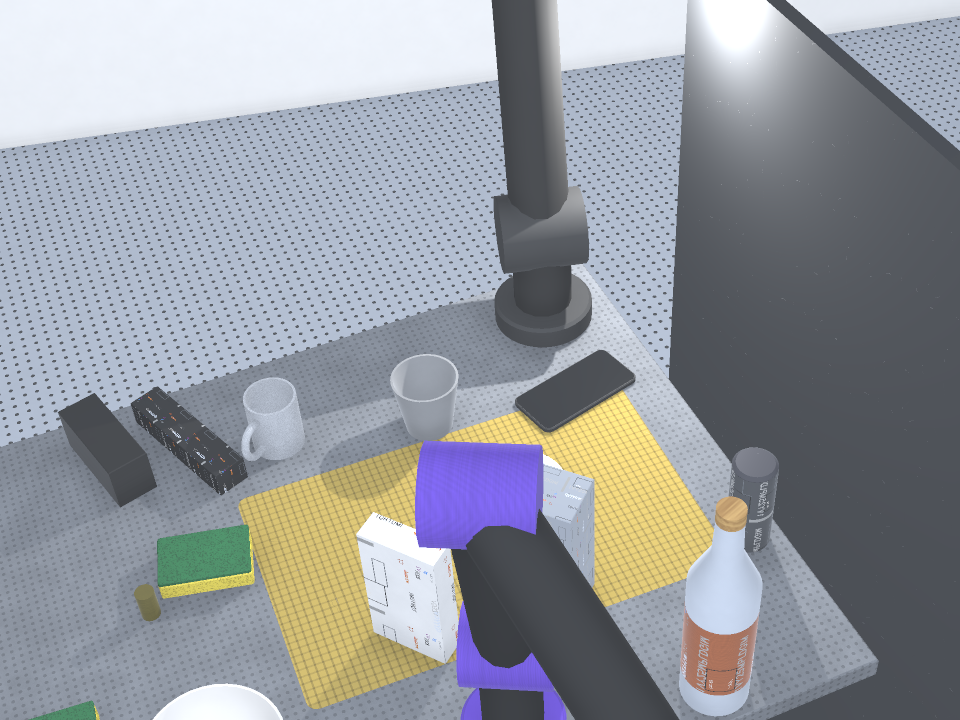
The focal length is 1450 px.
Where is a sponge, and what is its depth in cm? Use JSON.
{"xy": [205, 561], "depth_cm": 171.5}
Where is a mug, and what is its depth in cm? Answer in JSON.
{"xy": [272, 420], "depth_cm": 181.5}
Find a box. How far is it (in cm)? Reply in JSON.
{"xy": [409, 588], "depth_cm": 155.8}
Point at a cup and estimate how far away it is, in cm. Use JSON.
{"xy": [426, 385], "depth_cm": 189.4}
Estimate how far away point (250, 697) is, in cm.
155.3
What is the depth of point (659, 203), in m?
3.669
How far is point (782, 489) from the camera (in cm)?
209.7
